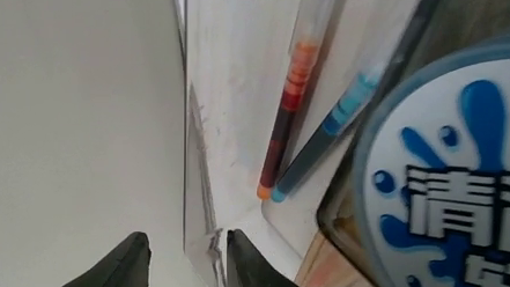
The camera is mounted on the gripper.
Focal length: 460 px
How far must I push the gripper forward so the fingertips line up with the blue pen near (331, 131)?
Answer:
6.3 centimeters or so.
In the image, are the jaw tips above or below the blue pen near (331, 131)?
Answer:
The jaw tips appear below the blue pen near (331, 131) in the image.
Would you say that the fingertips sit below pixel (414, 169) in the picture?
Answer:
Yep.
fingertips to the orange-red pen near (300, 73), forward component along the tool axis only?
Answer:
The orange-red pen near (300, 73) is 7.9 centimeters ahead.
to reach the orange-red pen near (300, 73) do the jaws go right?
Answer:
Yep.
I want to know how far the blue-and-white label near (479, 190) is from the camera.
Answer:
It's 7.1 centimeters away.
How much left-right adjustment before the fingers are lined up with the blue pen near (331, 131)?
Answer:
Just about 6.1 centimeters to the right.
